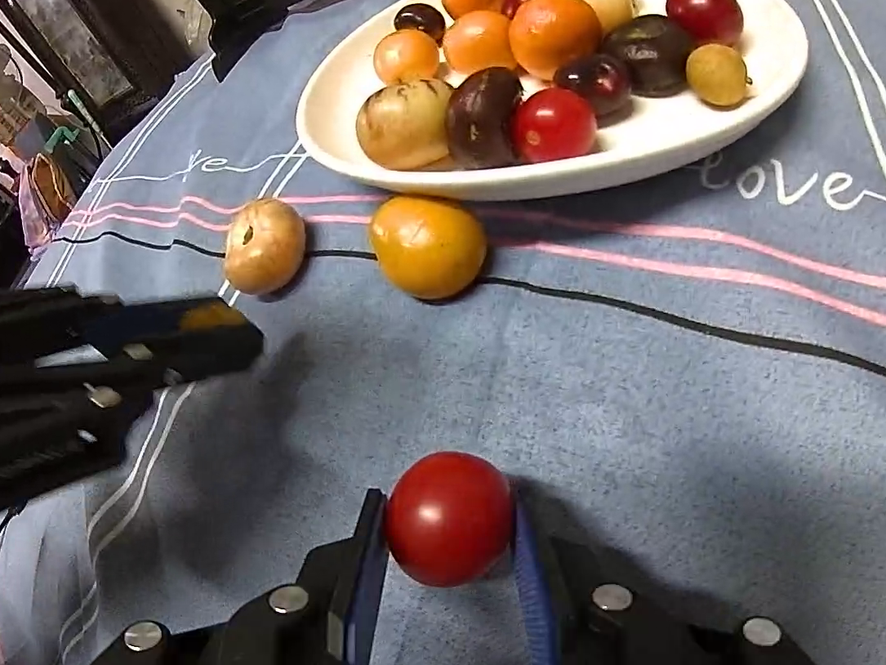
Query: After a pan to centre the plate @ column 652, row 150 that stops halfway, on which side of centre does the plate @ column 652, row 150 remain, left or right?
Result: right
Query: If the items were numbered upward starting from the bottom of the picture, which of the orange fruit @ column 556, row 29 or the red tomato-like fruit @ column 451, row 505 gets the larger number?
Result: the orange fruit
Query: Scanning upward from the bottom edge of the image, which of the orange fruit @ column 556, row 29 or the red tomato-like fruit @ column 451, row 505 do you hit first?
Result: the red tomato-like fruit
